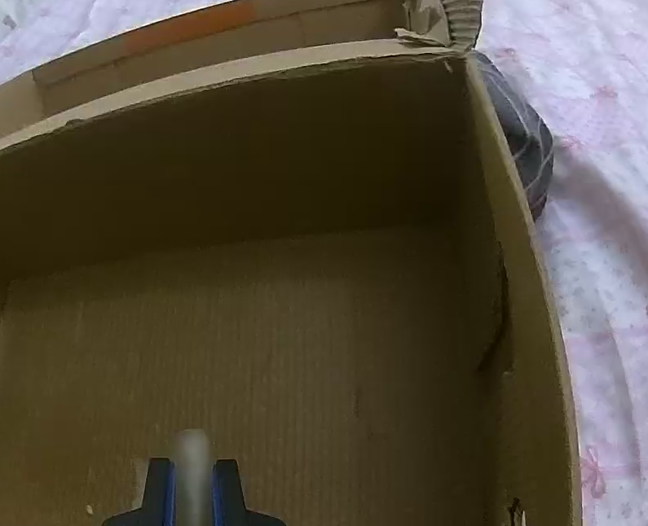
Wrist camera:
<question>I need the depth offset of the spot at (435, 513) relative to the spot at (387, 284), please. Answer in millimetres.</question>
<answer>about -59 mm</answer>
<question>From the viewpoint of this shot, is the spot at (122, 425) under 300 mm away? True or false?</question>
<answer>true</answer>
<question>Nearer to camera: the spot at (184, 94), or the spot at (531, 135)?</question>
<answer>the spot at (184, 94)</answer>
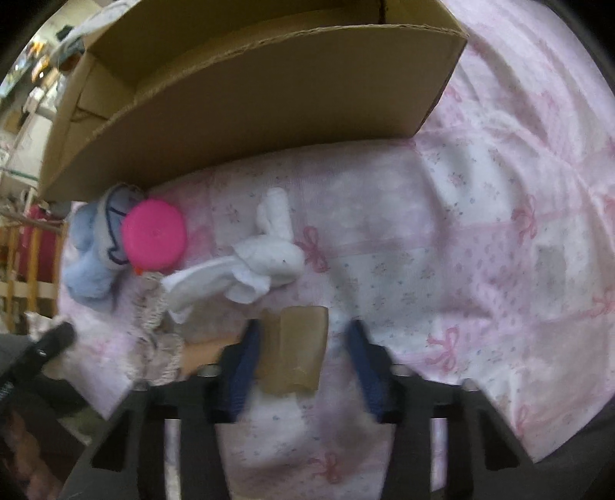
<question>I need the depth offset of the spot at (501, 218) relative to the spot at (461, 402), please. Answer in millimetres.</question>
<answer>about 33 mm</answer>
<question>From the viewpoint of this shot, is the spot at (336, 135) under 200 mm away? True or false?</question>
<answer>true</answer>
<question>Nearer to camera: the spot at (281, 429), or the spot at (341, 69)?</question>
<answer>the spot at (341, 69)</answer>
